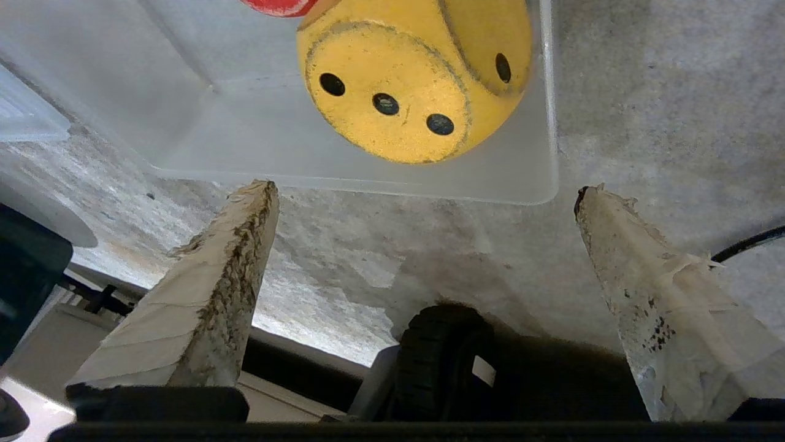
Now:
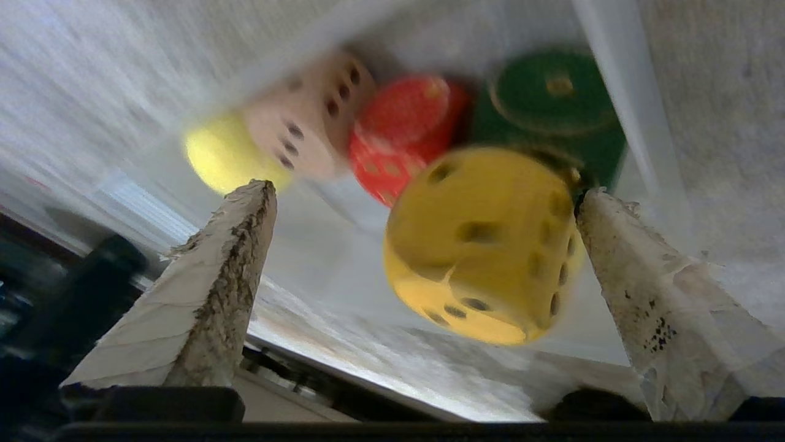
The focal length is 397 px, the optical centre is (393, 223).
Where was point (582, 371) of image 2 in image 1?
[441, 283]
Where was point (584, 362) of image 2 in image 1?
[443, 273]
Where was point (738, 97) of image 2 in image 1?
out of view
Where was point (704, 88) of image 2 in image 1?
out of view
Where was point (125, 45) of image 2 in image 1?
out of view
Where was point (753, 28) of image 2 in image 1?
out of view
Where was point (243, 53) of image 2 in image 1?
out of view
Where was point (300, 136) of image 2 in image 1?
out of view
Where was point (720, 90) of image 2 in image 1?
out of view
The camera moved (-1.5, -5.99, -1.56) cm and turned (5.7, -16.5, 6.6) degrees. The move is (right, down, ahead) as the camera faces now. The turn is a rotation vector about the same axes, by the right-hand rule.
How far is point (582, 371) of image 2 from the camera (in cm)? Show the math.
In image 1: (441, 283)
Lens distortion: small
Corrected for the turn = (441, 283) rotated by (-5.7, 16.5, -6.6) degrees = (577, 318)
Shift in y = 318 - 371 = -53 px
Pixels from centre = 318 - 223 = 95 px
Depth = (focal length · move down - pixels from centre · move ahead) / shift = (397 · (-5.99) - 95 · (-1.56)) / (-53) = (-2378.03 - (-148.2)) / (-53) = -2229.83 / (-53) = 42.1 cm
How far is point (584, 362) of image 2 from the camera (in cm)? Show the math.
In image 1: (443, 273)
Lens distortion: small
Corrected for the turn = (443, 273) rotated by (-5.7, 16.5, -6.6) degrees = (578, 306)
Shift in y = 306 - 362 = -56 px
Pixels from centre = 306 - 223 = 83 px
Depth = (focal length · move down - pixels from centre · move ahead) / shift = (397 · (-5.99) - 83 · (-1.56)) / (-56) = (-2378.03 - (-129.48)) / (-56) = -2248.55 / (-56) = 40.2 cm
